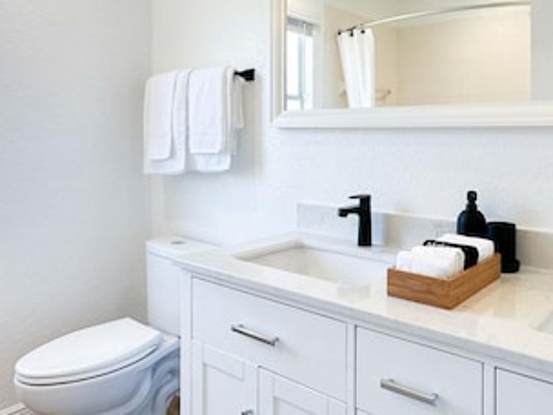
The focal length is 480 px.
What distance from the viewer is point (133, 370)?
1.82m

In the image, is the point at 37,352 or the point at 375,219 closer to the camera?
the point at 375,219

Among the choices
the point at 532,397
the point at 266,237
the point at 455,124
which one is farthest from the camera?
the point at 266,237

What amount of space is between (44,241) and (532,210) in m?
1.93

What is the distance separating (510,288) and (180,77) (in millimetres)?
1575

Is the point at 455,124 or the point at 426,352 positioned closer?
the point at 426,352

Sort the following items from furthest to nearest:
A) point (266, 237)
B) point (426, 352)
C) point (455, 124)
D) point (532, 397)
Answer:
1. point (266, 237)
2. point (455, 124)
3. point (426, 352)
4. point (532, 397)

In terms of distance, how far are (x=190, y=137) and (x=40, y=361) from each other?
95 centimetres

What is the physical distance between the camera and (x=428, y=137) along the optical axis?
1426mm

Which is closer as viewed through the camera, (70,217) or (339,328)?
(339,328)

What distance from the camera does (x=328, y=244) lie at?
159cm

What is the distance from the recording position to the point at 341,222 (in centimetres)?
167

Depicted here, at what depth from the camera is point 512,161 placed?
1.25m

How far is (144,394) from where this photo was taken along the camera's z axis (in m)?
2.01

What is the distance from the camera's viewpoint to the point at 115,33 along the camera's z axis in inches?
91.6

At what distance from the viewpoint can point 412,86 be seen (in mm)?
1438

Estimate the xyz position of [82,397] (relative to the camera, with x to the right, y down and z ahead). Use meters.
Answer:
(-0.61, 0.61, 1.73)

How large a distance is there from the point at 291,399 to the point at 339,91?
996mm

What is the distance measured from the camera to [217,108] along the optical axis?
194cm

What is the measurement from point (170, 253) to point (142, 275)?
1.63ft

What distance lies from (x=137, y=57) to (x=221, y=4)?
59cm

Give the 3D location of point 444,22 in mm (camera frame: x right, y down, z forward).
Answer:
(515, -563, 1364)

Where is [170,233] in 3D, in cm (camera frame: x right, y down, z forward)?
(-49, 11, 244)
